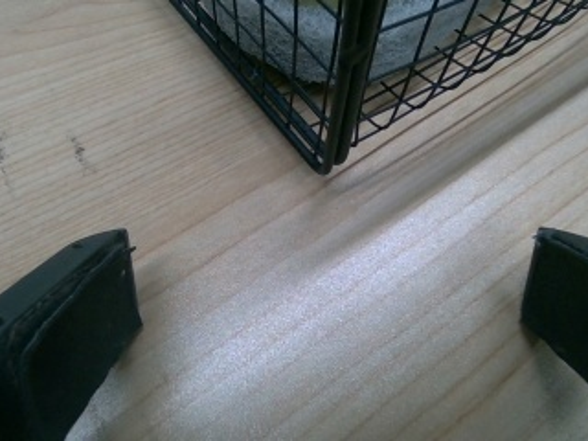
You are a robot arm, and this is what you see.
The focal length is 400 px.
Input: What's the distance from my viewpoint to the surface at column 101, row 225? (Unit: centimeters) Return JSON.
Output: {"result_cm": 10.9}
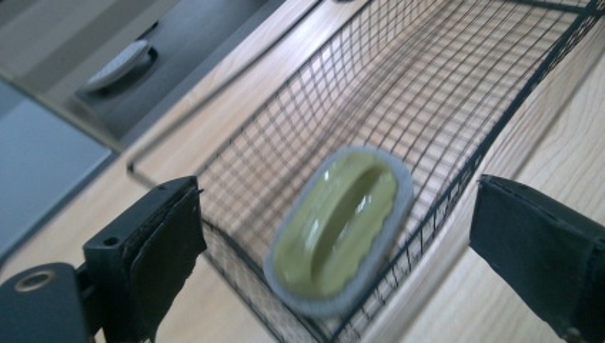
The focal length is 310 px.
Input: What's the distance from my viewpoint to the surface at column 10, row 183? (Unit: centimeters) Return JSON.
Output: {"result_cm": 107.2}
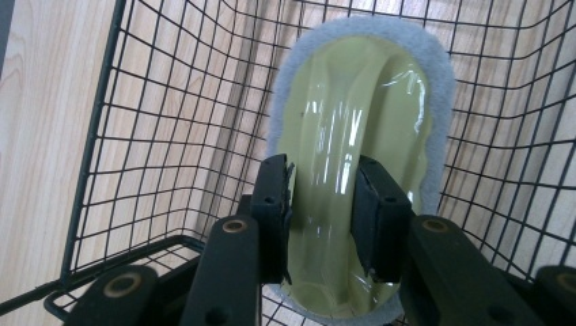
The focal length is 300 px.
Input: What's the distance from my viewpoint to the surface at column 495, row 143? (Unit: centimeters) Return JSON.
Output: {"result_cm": 13.6}
